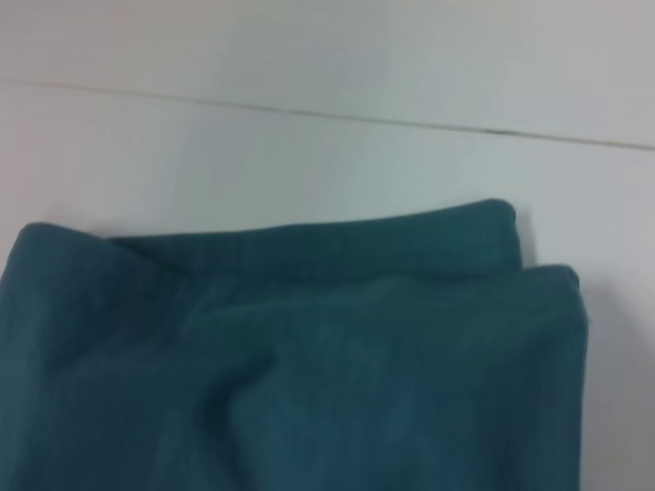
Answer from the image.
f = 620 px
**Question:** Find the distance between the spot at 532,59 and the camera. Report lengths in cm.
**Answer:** 34.1 cm

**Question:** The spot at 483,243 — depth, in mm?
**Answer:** 280 mm

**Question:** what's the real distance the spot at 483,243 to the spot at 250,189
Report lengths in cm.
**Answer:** 12.9 cm

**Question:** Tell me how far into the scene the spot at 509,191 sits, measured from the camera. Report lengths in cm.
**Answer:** 30.1 cm

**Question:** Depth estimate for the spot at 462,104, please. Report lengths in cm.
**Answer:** 33.5 cm

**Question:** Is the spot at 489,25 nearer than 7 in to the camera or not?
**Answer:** nope

